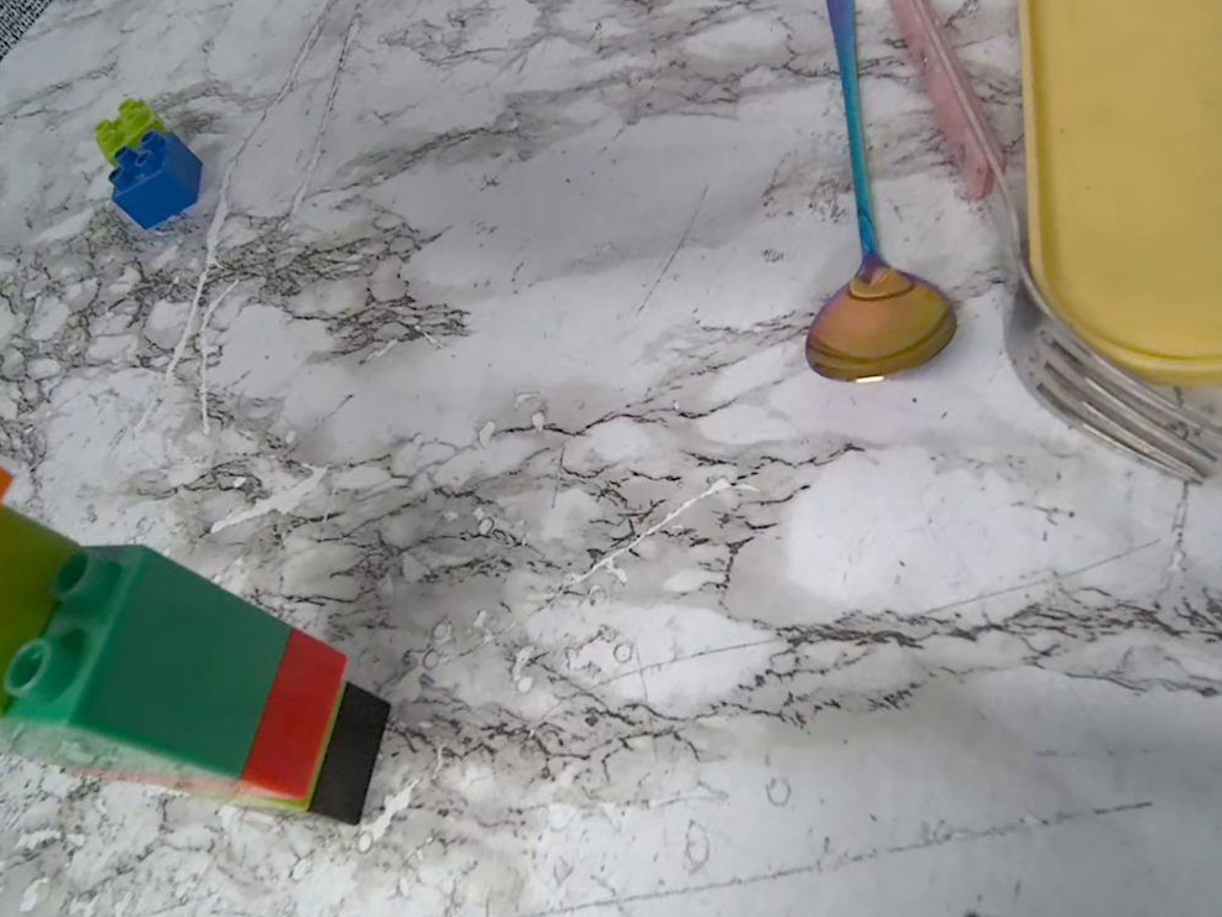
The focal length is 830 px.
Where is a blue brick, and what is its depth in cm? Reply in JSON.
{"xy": [155, 183], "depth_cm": 40.8}
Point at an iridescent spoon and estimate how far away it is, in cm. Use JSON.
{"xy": [888, 323], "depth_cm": 22.1}
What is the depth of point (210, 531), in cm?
30.1
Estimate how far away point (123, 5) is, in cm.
58.9
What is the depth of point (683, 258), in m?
0.282
